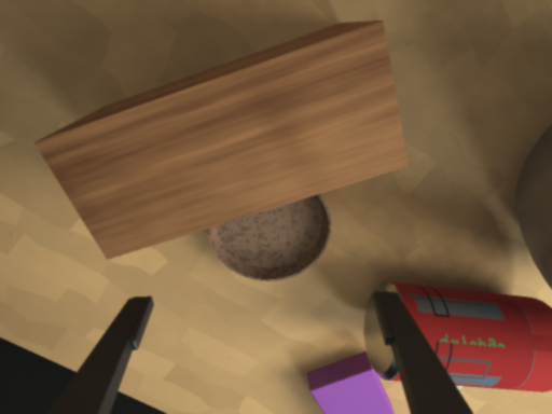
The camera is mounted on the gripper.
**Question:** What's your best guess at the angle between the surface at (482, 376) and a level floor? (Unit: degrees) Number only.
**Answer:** 7

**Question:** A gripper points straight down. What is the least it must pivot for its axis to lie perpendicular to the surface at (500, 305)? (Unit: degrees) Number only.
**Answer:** 85

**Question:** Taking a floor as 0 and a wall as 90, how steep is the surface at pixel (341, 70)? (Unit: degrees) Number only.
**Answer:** 0

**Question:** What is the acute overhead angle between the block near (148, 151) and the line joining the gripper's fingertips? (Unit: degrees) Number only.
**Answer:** 16

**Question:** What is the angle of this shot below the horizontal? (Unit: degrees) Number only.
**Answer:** 65

